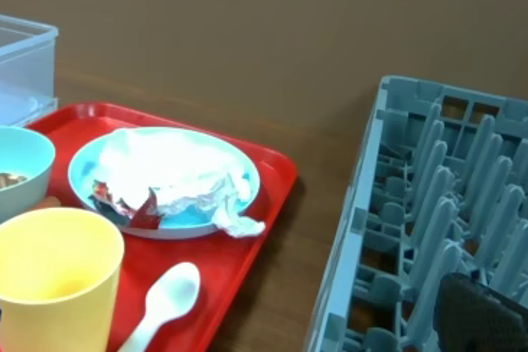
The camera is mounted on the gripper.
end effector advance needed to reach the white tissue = 302 mm.
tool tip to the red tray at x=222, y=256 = 298 mm.
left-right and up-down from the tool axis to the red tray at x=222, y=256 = Right by 6 mm and down by 187 mm.
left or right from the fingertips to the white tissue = Left.
